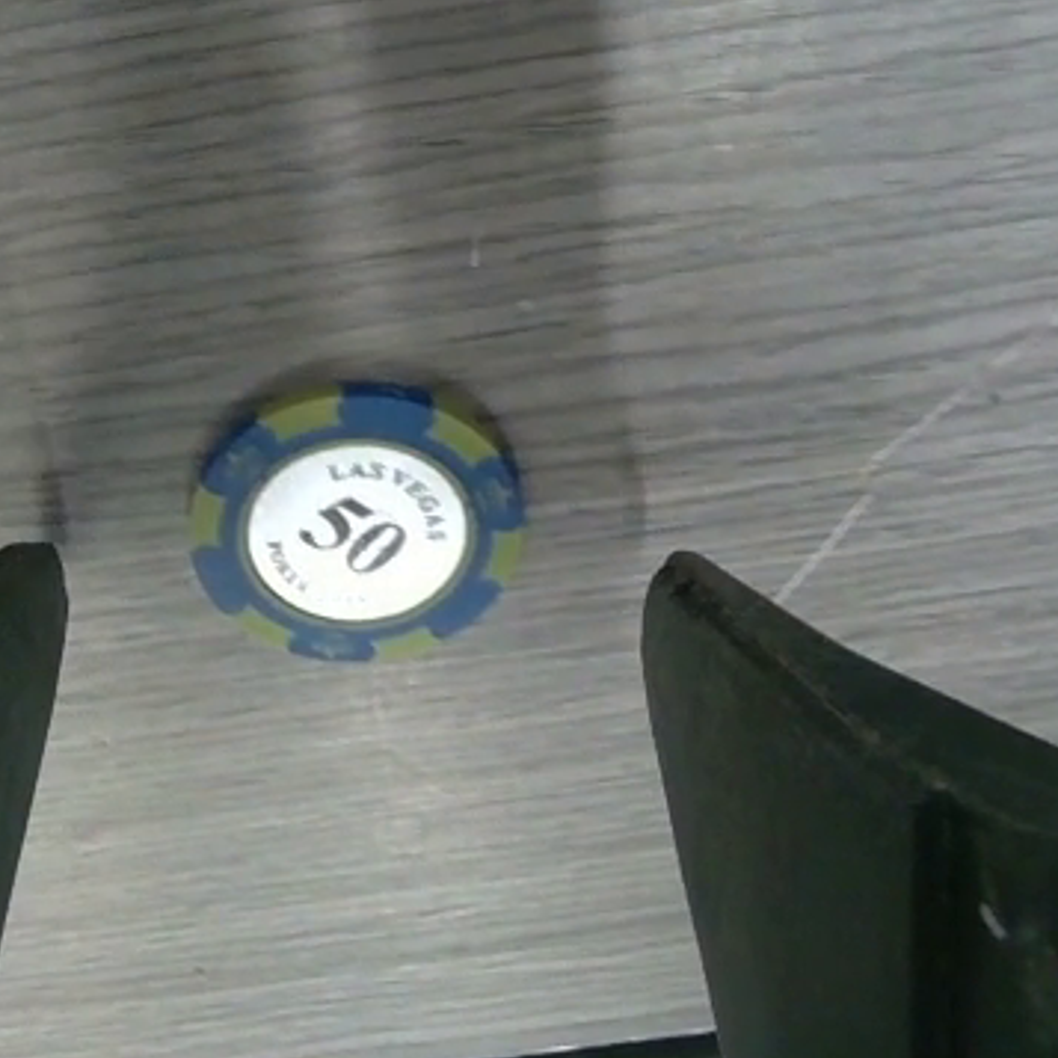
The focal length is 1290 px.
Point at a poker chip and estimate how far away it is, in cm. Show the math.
Location: (363, 484)
Opposite edges: (191, 521), (523, 521)
Size in pixels = 523 - 191 = 332 px
Physical size: about 3.9 cm
Depth = focal length * physical size / size in pixels = 1290 * 3.9 / 332 = 15.2 cm
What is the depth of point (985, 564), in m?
0.164
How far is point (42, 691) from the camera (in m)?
0.143
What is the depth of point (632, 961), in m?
0.205
